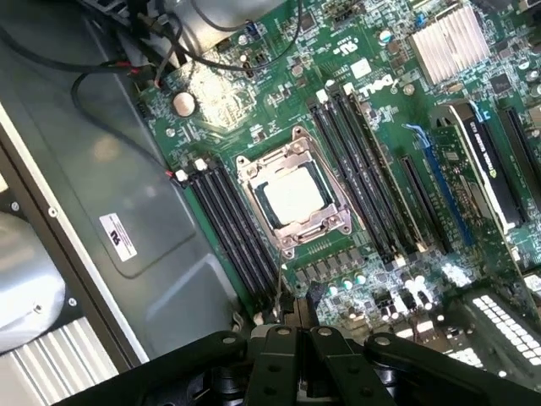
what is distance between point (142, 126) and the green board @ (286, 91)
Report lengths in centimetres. It comes to 13.0 centimetres.
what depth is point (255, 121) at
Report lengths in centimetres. It's roughly 28.7 centimetres from the lens.
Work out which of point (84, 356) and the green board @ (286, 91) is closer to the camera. I'd say the green board @ (286, 91).
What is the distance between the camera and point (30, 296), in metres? It's 0.340 metres away.
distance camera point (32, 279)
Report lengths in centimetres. 33.9 centimetres or so.
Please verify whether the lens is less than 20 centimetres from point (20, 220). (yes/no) no
